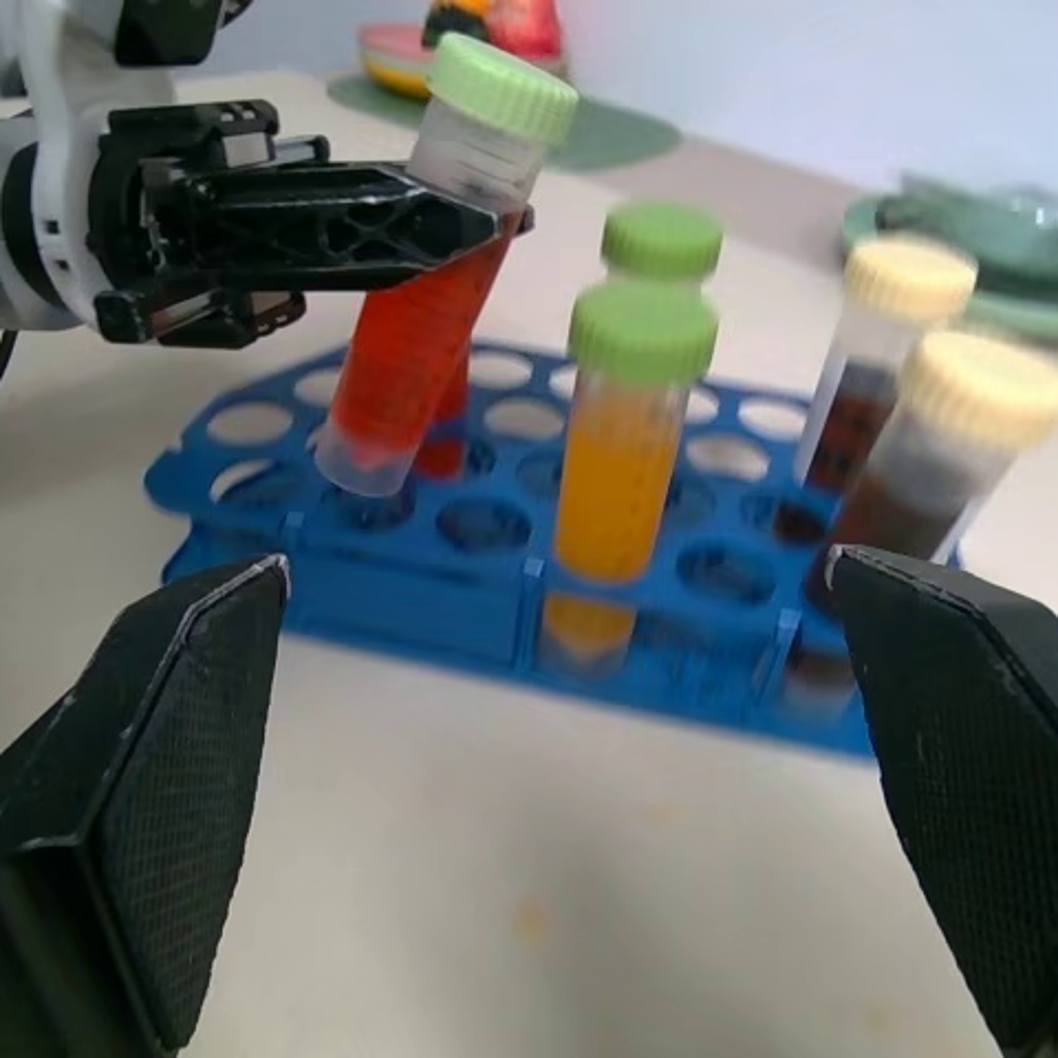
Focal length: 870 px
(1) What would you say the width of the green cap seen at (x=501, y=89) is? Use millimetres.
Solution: Probably around 15 millimetres.
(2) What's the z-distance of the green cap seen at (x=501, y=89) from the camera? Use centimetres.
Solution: Looks like 17.5 centimetres.
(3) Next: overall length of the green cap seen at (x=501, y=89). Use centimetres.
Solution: My estimate is 3.1 centimetres.
